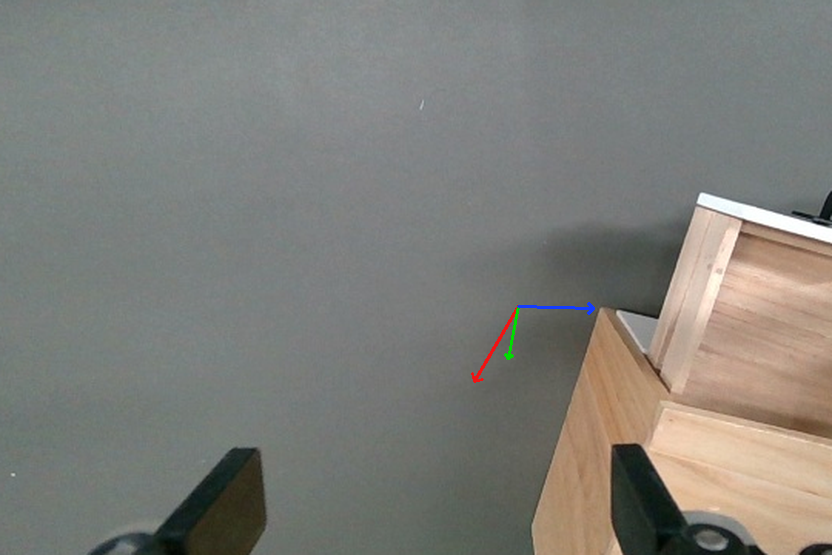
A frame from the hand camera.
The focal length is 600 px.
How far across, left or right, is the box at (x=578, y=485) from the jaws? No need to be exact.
right: 96 mm
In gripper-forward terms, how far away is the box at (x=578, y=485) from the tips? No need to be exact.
330 mm
